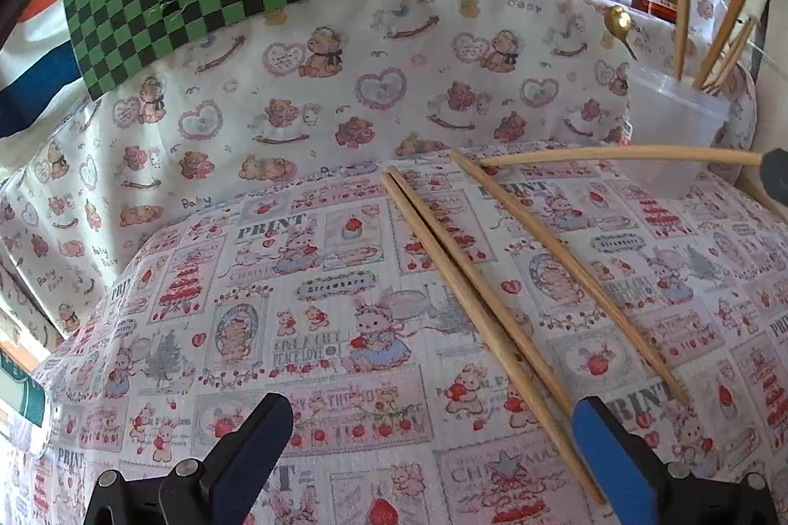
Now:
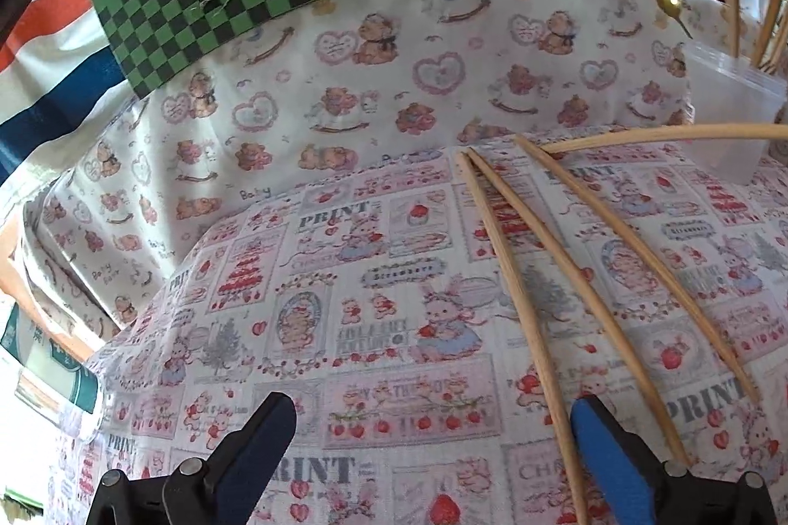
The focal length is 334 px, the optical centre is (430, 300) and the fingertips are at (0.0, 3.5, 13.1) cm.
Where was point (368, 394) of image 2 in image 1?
[304, 404]
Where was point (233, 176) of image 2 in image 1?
[175, 185]
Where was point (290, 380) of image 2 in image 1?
[229, 391]
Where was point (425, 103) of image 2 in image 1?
[364, 117]
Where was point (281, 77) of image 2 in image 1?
[228, 87]
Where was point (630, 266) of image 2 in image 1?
[557, 278]
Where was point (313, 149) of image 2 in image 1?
[254, 159]
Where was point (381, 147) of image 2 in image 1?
[320, 159]
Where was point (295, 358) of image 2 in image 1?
[233, 369]
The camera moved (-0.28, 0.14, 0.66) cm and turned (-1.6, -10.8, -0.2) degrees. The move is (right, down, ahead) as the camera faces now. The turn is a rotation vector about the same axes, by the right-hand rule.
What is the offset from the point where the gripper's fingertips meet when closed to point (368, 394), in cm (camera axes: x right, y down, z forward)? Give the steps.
In image 1: (304, 404)
Lens distortion: small
Without the rotation = (304, 404) rotated by (1.6, 10.8, 0.2) degrees = (372, 389)
Parallax in y = 389 - 394 = -5 px, too small to triangulate
Depth by eye ≈ 13.7 cm
Right of the camera ≈ -2.7 cm
Down from the camera ≈ 4.0 cm
From the fingertips = (right, down, depth) - fingertips = (-2.7, 4.0, 13.7) - (0.0, 3.5, 13.1) = (-2.7, 0.5, 0.6) cm
Would the fingertips close on that exact spot? maybe
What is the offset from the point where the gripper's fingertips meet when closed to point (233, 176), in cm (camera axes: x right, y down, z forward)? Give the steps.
In image 1: (175, 185)
Lens distortion: too large to triangulate
Depth by eye ≈ 23.1 cm
Right of the camera ≈ -16.6 cm
Down from the camera ≈ -10.4 cm
From the fingertips = (right, down, depth) - fingertips = (-16.6, -10.4, 23.1) - (0.0, 3.5, 13.1) = (-16.6, -13.9, 10.0) cm
Would the fingertips close on that exact spot? no
